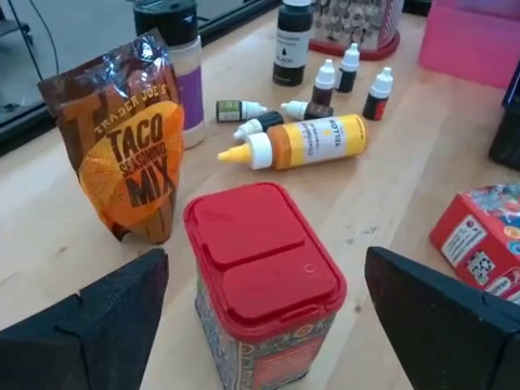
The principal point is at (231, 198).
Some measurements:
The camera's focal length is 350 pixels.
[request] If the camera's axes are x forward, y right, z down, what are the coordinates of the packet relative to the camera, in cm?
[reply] (16.3, -5.6, -4.7)
